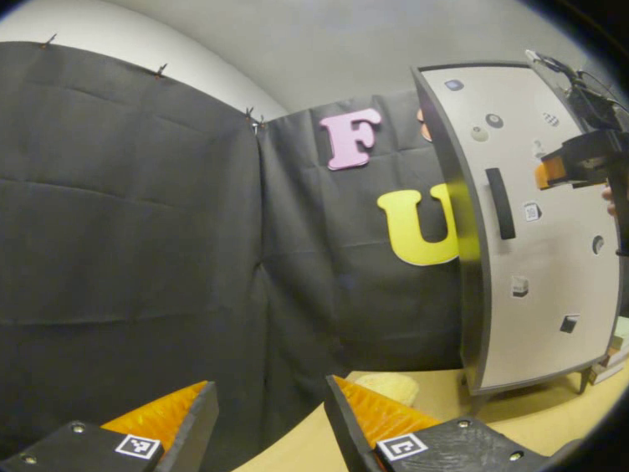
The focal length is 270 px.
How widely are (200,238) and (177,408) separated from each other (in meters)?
0.92

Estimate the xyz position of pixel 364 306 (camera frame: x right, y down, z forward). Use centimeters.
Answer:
(20.7, 31.7, 101.5)

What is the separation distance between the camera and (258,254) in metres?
1.22

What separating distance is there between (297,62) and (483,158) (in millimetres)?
2550

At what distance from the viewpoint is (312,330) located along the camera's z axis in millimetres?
1085

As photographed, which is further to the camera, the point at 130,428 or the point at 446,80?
the point at 446,80

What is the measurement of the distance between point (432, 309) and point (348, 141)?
95.3 centimetres

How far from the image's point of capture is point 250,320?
42.07 inches

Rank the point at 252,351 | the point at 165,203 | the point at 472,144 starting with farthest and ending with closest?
the point at 252,351, the point at 165,203, the point at 472,144

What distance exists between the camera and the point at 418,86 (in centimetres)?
65.9

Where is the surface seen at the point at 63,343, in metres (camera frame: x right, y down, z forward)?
(-0.620, 0.309, 0.382)

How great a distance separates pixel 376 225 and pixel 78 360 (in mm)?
1166

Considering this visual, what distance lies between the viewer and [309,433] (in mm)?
523

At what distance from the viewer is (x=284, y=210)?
1.24 metres

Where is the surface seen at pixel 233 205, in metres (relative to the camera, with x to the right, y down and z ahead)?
(-0.364, -0.161, 1.153)

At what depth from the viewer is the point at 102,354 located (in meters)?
0.47

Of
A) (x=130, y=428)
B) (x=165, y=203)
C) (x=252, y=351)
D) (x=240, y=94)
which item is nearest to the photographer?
(x=130, y=428)

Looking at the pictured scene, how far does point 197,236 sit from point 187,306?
0.30m

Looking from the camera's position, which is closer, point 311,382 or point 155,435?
point 155,435

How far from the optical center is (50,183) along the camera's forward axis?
0.42m

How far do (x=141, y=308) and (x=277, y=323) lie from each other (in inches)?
25.00

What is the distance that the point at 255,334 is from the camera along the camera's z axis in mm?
1071

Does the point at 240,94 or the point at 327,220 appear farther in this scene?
the point at 240,94
